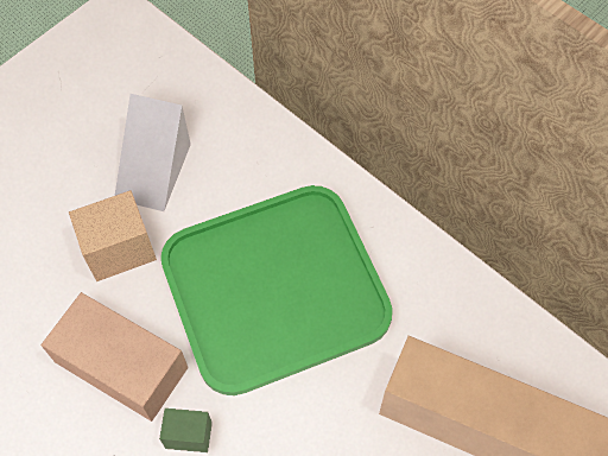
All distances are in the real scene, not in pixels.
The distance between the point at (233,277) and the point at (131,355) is 13 centimetres.
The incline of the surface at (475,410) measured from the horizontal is 0°.
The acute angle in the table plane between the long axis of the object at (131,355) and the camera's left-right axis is 30°.
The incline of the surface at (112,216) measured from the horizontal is 0°.
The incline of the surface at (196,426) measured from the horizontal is 0°.
